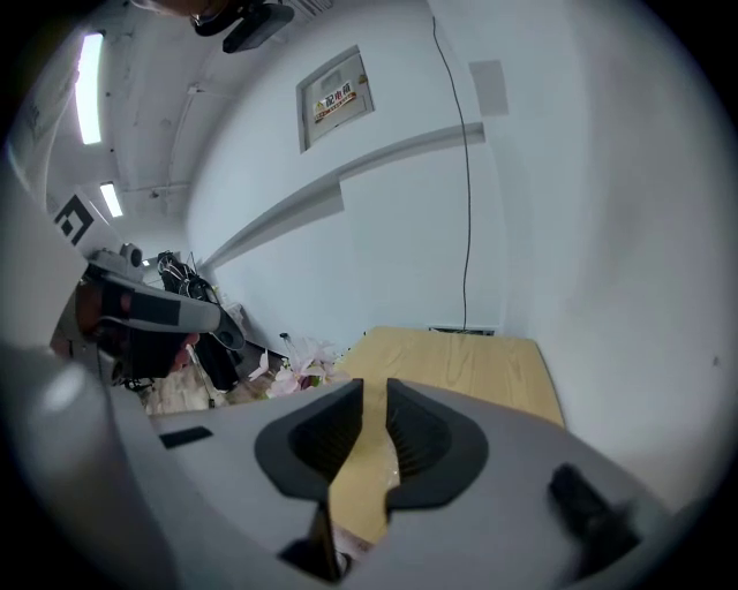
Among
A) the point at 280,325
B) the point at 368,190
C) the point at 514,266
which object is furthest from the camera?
the point at 280,325

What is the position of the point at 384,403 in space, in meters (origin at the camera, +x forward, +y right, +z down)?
(0.372, 0.031, 0.261)

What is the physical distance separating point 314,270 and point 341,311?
35.4 cm

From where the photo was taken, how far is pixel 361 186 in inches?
29.41

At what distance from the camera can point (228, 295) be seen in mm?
2318

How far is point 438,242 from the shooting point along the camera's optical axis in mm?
673

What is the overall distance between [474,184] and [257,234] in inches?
67.48

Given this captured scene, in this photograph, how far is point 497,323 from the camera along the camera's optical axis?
2.122ft

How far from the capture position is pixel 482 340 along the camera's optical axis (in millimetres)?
536

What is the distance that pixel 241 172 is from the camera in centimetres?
113.2

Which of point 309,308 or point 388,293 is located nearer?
point 388,293

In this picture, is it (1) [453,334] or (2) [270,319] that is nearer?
(1) [453,334]

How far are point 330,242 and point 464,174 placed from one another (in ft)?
2.647

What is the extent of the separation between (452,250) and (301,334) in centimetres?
143.7

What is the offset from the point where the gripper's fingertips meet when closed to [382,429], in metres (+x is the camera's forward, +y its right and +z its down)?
(0.205, 0.030, 0.232)

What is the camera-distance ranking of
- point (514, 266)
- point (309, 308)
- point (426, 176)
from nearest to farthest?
point (514, 266)
point (426, 176)
point (309, 308)

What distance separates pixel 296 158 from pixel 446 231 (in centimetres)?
92.1

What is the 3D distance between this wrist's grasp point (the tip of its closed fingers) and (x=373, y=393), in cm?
36.3

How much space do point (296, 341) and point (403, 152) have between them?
1.714 m

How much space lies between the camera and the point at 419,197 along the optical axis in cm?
65.1

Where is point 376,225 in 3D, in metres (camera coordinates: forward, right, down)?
(0.777, 0.024, -0.316)

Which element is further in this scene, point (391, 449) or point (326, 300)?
point (326, 300)

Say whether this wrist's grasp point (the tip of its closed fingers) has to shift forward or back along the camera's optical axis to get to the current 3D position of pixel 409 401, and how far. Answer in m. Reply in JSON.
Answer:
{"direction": "back", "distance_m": 0.027}

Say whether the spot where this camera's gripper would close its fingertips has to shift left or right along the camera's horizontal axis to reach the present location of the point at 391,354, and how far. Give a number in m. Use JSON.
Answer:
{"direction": "right", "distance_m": 0.073}

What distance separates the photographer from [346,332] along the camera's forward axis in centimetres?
123.4

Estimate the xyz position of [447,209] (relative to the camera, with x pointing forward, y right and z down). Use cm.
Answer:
(61.5, 30.0, -33.1)

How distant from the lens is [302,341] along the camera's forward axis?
5.144 ft
